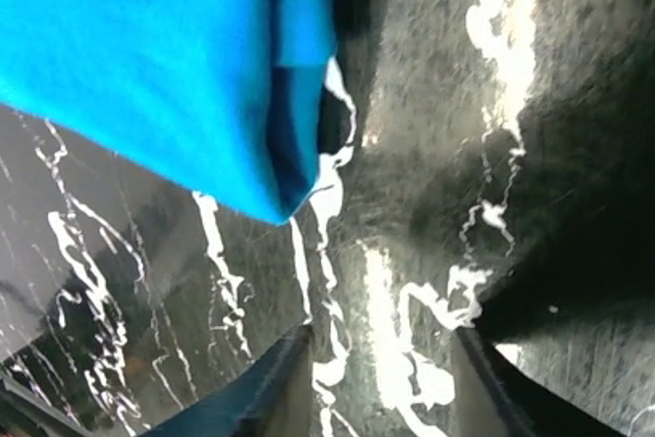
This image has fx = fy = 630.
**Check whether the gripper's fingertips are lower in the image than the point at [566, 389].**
no

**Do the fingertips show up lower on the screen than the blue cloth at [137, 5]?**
yes

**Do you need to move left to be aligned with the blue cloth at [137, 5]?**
yes

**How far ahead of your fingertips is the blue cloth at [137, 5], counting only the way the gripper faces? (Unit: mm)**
33

